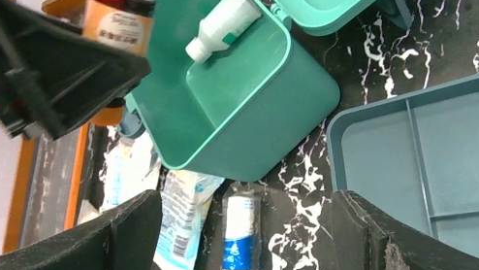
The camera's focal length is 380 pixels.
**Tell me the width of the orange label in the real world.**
I'd put it at 23 mm.

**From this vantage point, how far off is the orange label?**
Estimated at 252 mm.

